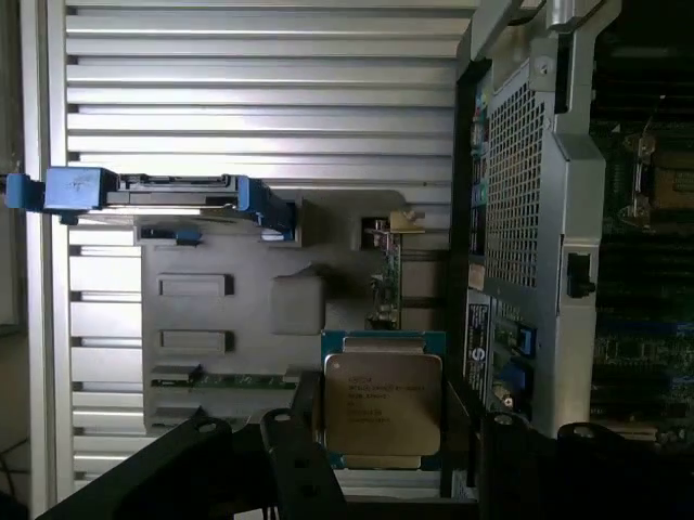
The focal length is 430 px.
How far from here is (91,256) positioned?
14.30 inches

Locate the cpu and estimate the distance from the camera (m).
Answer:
[382, 404], 0.141 m

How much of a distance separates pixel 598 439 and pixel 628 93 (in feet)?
1.079

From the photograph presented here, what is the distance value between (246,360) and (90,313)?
0.467 ft

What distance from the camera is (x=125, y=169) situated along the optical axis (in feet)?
1.173

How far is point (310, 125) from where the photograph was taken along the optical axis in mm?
351

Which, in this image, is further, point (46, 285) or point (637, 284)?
point (46, 285)

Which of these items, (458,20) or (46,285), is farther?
(46,285)

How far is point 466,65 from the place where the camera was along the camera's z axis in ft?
0.992

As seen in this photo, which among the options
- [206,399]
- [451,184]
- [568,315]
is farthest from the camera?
[206,399]

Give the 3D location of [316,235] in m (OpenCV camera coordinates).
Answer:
(-0.024, -0.024, 0.349)

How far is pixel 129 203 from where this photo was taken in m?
0.203

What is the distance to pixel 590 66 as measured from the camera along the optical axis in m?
0.195

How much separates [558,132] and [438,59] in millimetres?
184

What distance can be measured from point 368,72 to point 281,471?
1.087 feet

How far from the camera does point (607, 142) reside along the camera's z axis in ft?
1.082

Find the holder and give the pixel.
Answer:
[261, 304]

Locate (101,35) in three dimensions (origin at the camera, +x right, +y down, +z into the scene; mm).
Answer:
(-204, -192, 352)

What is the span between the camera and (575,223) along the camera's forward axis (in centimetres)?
18.3
